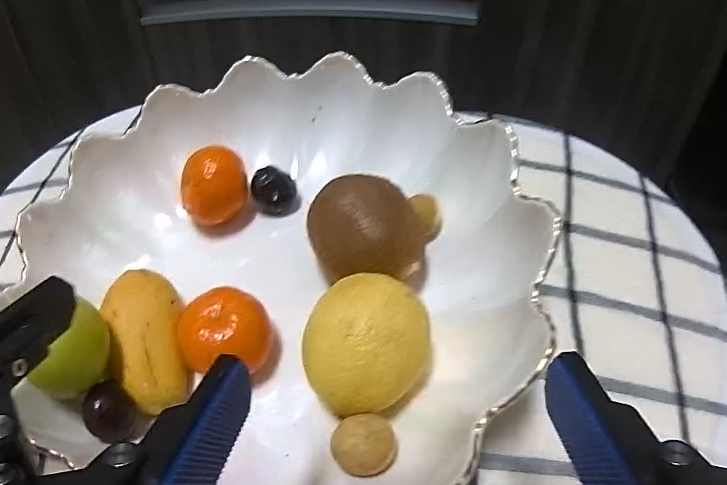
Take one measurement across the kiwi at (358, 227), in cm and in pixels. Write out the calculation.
Actual size ≈ 5.6 cm
Endpoints: (307, 232), (420, 223)
Size in pixels = sqrt((420 - 307)^2 + (232 - 223)^2) = 113 px
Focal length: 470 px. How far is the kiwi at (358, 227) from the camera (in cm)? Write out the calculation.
Depth = focal length * actual size / size in pixels = 470 * 5.6 / 113 = 23.3 cm
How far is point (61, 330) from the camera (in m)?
0.118
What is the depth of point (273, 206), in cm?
27.6
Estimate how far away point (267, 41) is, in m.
0.715
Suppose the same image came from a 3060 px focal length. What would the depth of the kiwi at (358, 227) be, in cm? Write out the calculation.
Depth = focal length * actual size / size in pixels = 3060 * 5.6 / 113 = 151.6 cm
